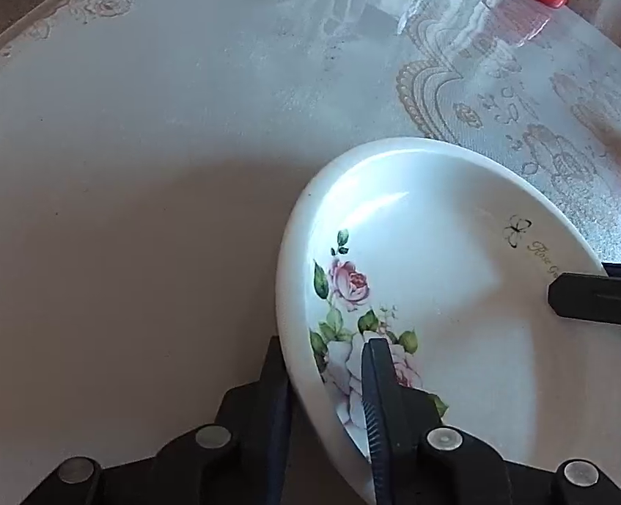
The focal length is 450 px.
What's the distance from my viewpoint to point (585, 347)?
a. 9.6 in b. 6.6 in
b.
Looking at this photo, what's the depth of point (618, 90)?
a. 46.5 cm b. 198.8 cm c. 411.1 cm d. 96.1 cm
a.
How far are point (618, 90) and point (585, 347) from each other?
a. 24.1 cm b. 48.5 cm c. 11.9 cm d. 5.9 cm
b.
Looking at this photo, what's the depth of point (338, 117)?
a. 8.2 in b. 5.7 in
a.
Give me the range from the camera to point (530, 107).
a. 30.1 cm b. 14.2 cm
a.
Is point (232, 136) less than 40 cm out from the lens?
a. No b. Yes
b.
